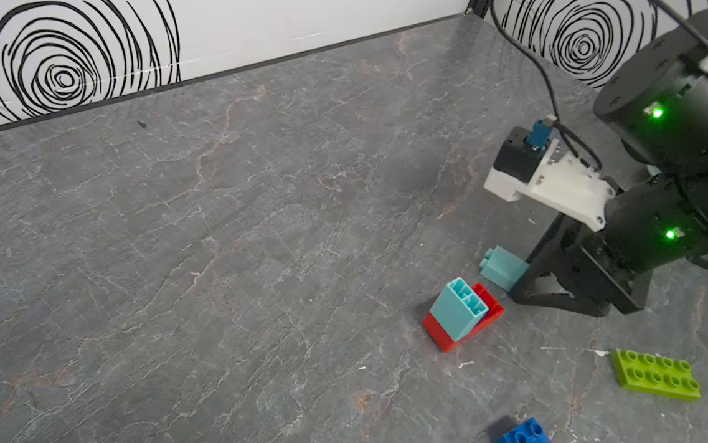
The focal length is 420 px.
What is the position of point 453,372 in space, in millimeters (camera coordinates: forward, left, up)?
(361, -81, -121)

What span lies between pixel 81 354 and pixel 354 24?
62.9cm

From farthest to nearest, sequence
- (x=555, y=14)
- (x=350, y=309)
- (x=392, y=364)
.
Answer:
1. (x=555, y=14)
2. (x=350, y=309)
3. (x=392, y=364)

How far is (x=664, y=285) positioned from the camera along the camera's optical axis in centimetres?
48.5

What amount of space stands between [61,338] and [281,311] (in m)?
0.177

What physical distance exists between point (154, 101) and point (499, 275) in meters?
0.437

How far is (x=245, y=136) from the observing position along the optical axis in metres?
0.495

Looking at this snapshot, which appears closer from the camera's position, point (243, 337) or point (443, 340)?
point (243, 337)

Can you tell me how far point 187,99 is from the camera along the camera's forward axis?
51.8 centimetres

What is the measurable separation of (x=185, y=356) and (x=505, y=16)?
85.8cm

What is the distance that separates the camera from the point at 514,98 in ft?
2.228

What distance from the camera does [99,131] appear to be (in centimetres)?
44.8

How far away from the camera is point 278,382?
318mm

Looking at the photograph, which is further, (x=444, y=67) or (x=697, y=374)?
(x=444, y=67)

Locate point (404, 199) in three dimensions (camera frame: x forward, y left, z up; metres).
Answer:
(0.485, -0.053, 0.021)

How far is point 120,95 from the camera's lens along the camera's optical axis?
0.528m

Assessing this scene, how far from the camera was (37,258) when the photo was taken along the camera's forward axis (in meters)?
0.333

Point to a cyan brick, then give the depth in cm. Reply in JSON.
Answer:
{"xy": [457, 308], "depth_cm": 33.6}
